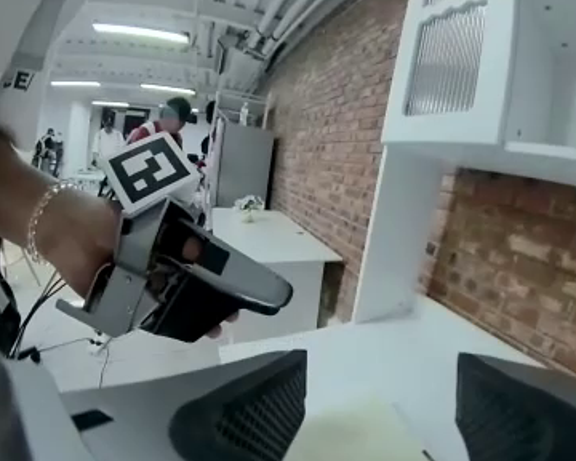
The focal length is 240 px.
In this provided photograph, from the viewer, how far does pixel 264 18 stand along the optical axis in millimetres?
1925

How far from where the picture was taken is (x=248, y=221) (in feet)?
5.856

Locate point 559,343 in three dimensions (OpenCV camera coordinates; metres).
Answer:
(0.604, 0.282, 0.298)

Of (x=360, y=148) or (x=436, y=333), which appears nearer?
(x=436, y=333)

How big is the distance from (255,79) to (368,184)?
3.817 metres

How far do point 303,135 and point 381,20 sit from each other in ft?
3.329

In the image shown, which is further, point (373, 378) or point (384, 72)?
point (384, 72)

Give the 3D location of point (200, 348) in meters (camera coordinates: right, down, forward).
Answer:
(-0.616, 0.770, 1.590)

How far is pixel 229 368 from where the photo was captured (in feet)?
0.251

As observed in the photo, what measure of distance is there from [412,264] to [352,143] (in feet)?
2.598

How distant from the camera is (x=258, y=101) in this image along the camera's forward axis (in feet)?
9.293

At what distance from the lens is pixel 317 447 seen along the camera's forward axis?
0.975 ft

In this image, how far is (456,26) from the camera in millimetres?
308

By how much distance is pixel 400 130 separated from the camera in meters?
0.454

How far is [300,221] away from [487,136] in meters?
1.598

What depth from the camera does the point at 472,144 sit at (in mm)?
298

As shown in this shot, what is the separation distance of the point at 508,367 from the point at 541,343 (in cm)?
64.7

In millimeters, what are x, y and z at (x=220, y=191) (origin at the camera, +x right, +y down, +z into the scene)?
(-667, -375, 2432)

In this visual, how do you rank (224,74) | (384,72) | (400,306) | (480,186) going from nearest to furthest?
(480,186), (400,306), (384,72), (224,74)

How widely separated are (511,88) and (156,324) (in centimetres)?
54.5

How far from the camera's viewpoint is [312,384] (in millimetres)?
439

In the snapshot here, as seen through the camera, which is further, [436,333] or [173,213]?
[436,333]

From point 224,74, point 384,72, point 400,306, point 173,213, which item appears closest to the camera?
point 173,213
